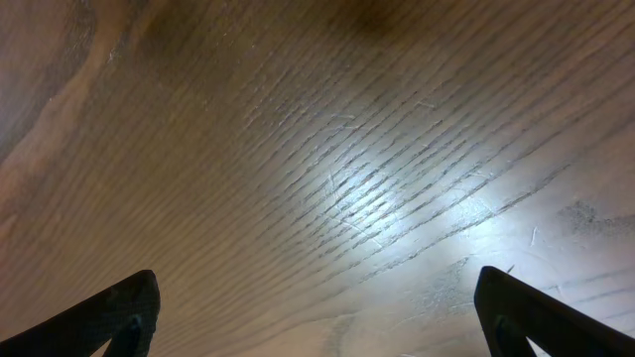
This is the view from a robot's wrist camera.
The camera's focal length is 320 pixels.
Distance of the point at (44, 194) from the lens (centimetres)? 18.1 cm
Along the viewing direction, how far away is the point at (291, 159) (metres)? 0.150 m
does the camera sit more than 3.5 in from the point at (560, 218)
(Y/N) Y
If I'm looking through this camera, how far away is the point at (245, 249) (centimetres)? 18.0 cm
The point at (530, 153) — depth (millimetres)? 134 mm
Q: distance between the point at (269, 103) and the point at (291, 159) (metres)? 0.027 m
